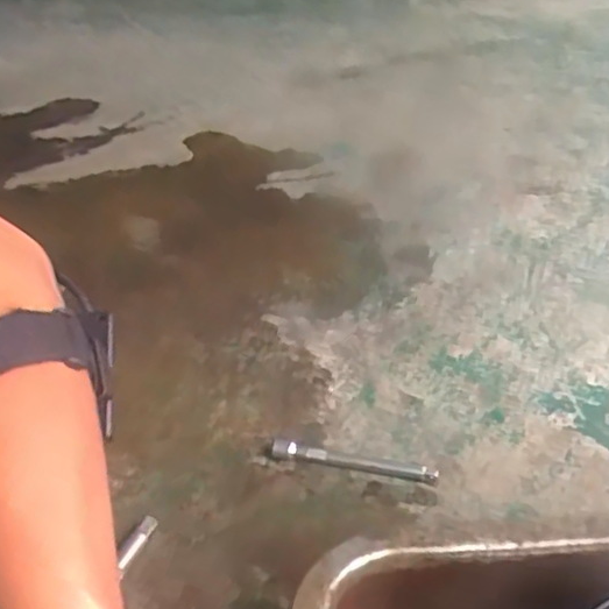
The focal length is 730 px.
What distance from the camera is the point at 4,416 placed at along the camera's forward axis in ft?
0.978

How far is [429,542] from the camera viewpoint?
45.4 centimetres

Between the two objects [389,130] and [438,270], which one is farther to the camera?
[389,130]

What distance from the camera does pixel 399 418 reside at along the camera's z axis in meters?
0.717

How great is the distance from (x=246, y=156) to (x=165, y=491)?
895 millimetres

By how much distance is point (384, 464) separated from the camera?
654 mm

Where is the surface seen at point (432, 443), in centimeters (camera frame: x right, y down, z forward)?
(12.1, 13.0, 68.2)

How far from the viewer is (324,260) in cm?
105.9

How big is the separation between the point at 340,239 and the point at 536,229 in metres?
0.283

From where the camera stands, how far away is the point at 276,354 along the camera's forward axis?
0.825 m

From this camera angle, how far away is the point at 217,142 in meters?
1.451

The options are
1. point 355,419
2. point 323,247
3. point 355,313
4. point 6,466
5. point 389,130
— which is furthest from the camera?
point 389,130

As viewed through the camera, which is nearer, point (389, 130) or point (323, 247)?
point (323, 247)

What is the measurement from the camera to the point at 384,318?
0.873m

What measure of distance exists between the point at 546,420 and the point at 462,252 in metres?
0.362

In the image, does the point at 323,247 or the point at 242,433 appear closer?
the point at 242,433

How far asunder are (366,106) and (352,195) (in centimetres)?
46.2

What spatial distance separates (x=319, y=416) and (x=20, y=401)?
0.448 m

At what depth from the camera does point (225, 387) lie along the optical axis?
2.604 ft

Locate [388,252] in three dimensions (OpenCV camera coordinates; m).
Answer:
(0.117, -0.073, 1.012)

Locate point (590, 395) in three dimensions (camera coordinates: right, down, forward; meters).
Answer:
(0.291, 0.092, 0.735)

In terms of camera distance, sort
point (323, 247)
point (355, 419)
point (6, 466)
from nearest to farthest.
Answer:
point (6, 466)
point (355, 419)
point (323, 247)

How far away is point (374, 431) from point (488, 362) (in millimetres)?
174
